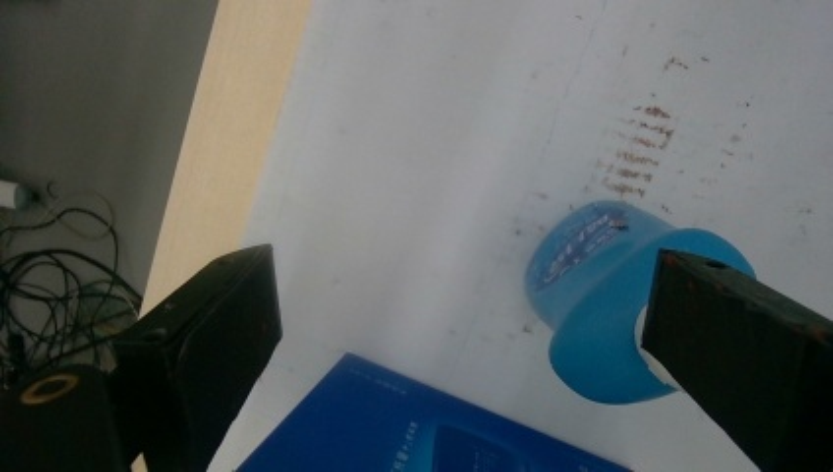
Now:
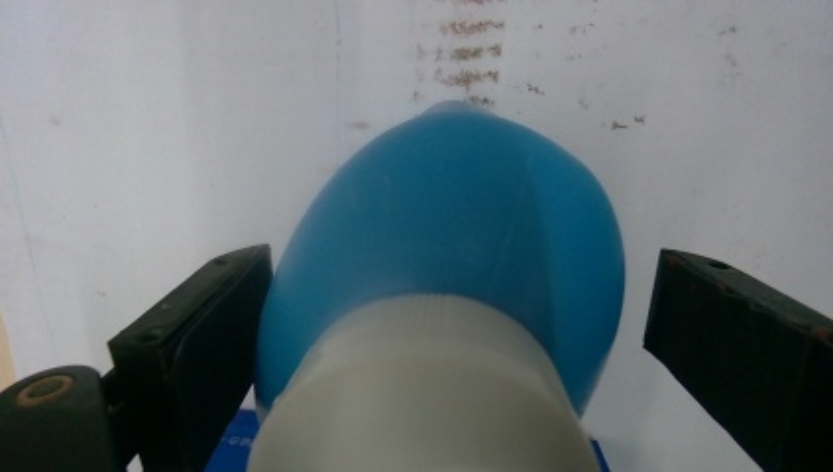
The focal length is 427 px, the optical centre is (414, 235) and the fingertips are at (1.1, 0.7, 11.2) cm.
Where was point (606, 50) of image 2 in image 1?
[721, 199]
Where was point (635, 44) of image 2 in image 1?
[741, 200]
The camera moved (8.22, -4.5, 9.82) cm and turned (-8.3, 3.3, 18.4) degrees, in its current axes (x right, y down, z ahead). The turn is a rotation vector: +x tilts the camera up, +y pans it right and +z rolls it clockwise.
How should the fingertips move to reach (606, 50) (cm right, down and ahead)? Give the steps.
Same point in image 1: (721, 199)
Lens distortion: small
Without the rotation = (721, 199) rotated by (8.3, -3.3, -18.4) degrees = (660, 47)
Shift in x = 660 − 606 = 54 px
Pixels from centre = 660 − 414 = 246 px
Depth = (focal length × move right − pixels from centre × move ahead) ÷ shift = (427 × 8.22 − 246 × 9.82) ÷ 54 = (3509.94 − 2415.72) ÷ 54 = 1094.22 ÷ 54 = 20.3 cm
Right of the camera ≈ 9.2 cm
Down from the camera ≈ -8.9 cm
From the fingertips = (right, down, depth) − fingertips = (9.2, -8.9, 20.3) − (1.1, 0.7, 11.2) = (8.1, -9.6, 9.1) cm
Would the fingertips close on that exact spot? no
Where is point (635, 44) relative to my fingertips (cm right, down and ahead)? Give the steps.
Same point in image 1: (741, 200)
Lens distortion: small
Without the rotation = (741, 200) rotated by (8.3, -3.3, -18.4) degrees = (679, 42)
Shift in x = 679 − 635 = 44 px
Pixels from centre = 679 − 414 = 265 px
Depth = (focal length × move right − pixels from centre × move ahead) ÷ shift = (427 × 8.22 − 265 × 9.82) ÷ 44 = (3509.94 − 2602.3) ÷ 44 = 907.64 ÷ 44 = 20.6 cm
Right of the camera ≈ 10.7 cm
Down from the camera ≈ -9.4 cm
From the fingertips = (right, down, depth) − fingertips = (10.7, -9.4, 20.6) − (1.1, 0.7, 11.2) = (9.6, -10.1, 9.4) cm
Would the fingertips close on that exact spot? no
